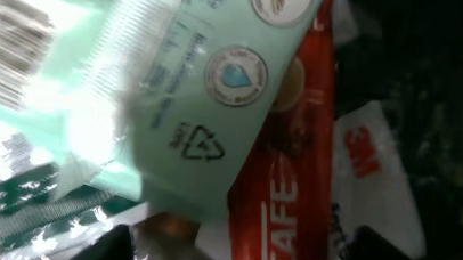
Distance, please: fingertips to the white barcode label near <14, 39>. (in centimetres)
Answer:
7.0 cm
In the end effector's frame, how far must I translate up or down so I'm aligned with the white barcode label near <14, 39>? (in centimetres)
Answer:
up by 5.3 cm
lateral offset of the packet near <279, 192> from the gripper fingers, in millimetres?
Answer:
right by 11 mm
